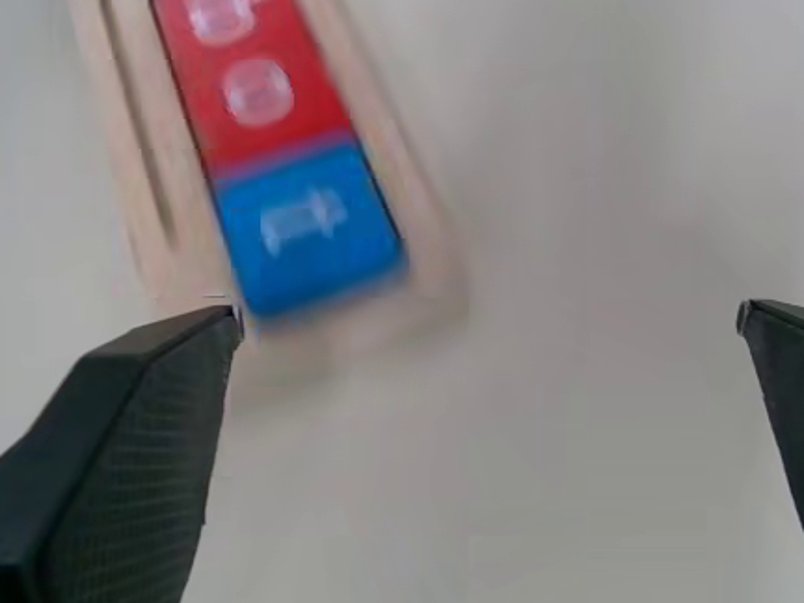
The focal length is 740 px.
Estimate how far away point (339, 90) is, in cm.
17.3
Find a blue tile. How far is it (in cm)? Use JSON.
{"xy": [309, 231], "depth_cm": 14.9}
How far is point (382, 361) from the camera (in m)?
0.15
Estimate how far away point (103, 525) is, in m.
0.06
